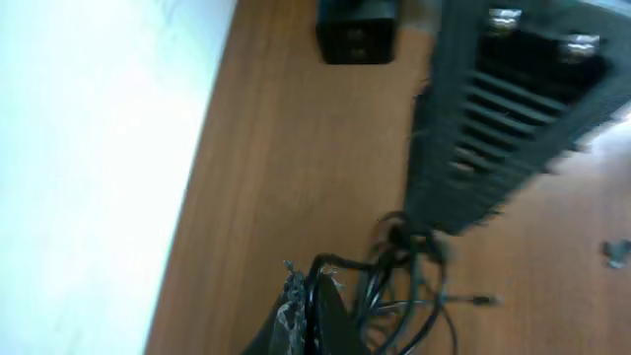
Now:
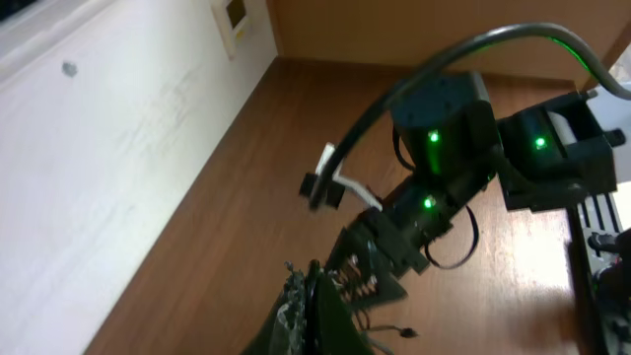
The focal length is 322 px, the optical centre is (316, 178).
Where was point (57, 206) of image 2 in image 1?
[66, 147]
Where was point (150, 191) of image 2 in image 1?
[166, 109]
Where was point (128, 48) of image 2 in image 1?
out of view
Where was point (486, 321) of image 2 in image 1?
[602, 172]
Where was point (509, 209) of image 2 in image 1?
moved
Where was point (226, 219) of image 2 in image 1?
[258, 121]
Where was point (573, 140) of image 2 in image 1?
moved
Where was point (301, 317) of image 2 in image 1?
on the gripper
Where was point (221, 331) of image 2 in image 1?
[284, 238]
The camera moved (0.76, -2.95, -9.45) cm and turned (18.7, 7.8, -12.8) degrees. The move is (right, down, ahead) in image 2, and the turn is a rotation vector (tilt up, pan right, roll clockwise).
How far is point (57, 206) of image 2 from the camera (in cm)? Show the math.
Same point in image 1: (66, 147)
Lens distortion: small
With the camera's turn undone = (66, 147) rotated by (-18.7, -7.8, 12.8) degrees = (-7, 188)
Shift in x = -7 − 57 = -64 px
Pixels from centre = -7 − 316 = -323 px
Depth = (focal length × move right − pixels from centre × move ahead) / shift = (322 × 0.76 − (-323) × (-9.45)) / (-64) = (244.72 − 3052.35) / (-64) = -2807.63 / (-64) = 43.9 cm
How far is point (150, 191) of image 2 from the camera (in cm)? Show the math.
Same point in image 1: (166, 109)
Lens distortion: small
With the camera's turn undone = (166, 109) rotated by (-18.7, -7.8, 12.8) degrees = (124, 176)
Shift in x = 124 − 150 = -26 px
Pixels from centre = 124 − 316 = -192 px
Depth = (focal length × move right − pixels from centre × move ahead) / shift = (322 × 0.76 − (-192) × (-9.45)) / (-26) = (244.72 − 1814.4) / (-26) = -1569.68 / (-26) = 60.4 cm
